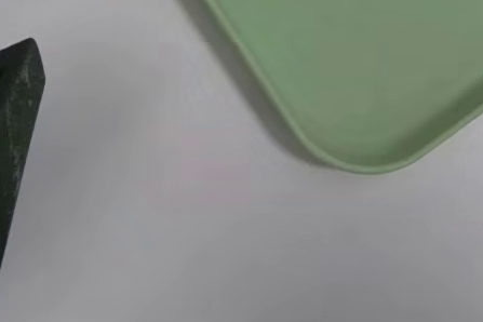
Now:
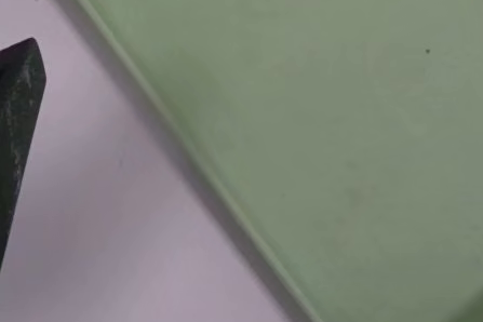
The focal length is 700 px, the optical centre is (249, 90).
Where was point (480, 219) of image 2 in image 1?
[442, 45]
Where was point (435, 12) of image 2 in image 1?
out of view
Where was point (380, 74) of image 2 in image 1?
out of view
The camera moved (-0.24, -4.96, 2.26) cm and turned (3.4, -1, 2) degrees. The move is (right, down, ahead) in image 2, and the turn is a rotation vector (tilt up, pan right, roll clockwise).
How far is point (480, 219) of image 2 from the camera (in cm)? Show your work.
Match in image 1: (442, 45)
Lens distortion: small
Without the rotation = (442, 45) rotated by (-3.4, 1, -2) degrees = (454, 80)
Parallax in y = 80 - 219 = -139 px
Pixels from centre = 80 - 90 = -10 px
Depth = (focal length * move down - pixels from centre * move ahead) / parallax = (700 * (-4.96) - (-10) * 2.26) / (-139) = (-3472 - (-22.6)) / (-139) = -3449.4 / (-139) = 24.8 cm
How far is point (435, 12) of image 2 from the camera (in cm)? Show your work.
Match in image 1: out of view, so can't triangulate
Estimated depth ≈ 24.6 cm
